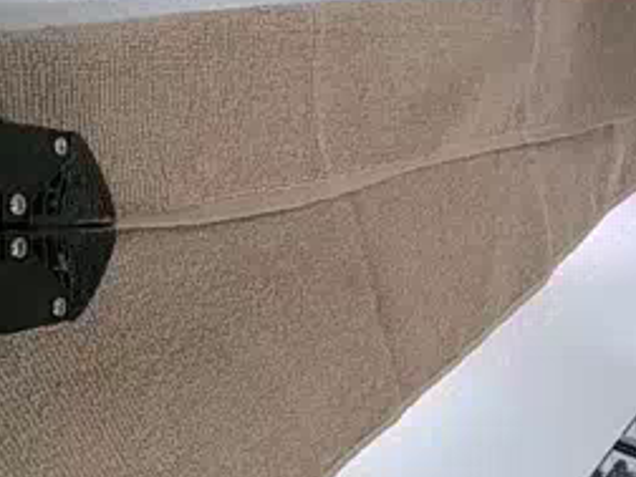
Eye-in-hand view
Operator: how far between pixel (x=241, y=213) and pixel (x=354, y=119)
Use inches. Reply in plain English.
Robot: Just about 3.3 inches.
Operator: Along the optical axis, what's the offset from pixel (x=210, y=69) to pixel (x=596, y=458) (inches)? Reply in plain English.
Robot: Looks like 12.6 inches.
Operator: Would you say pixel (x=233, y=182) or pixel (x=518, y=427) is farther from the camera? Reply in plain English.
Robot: Probably pixel (x=518, y=427).
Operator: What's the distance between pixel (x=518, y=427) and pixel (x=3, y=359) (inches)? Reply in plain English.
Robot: I'd say 14.9 inches.
